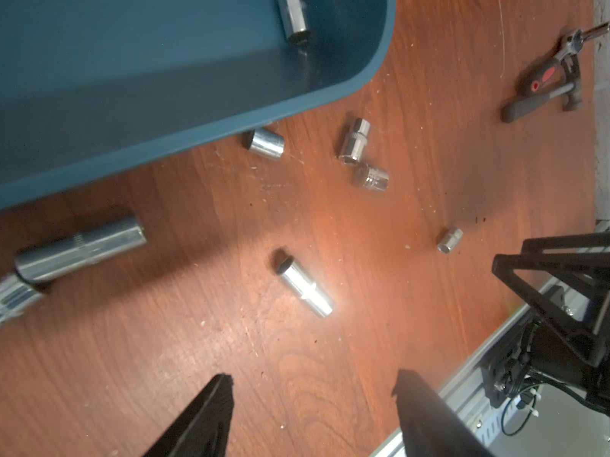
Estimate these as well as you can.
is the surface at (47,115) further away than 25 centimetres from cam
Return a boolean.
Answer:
False
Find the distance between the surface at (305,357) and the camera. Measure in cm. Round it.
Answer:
Close to 20 centimetres.
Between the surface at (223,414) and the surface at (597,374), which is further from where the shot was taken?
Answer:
The surface at (597,374) lies farther out.
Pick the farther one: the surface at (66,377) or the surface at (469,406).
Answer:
The surface at (469,406) is the farther one.
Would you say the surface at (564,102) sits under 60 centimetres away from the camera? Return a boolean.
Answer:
True
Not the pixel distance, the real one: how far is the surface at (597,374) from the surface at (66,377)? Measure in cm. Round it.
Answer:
Around 46 centimetres.
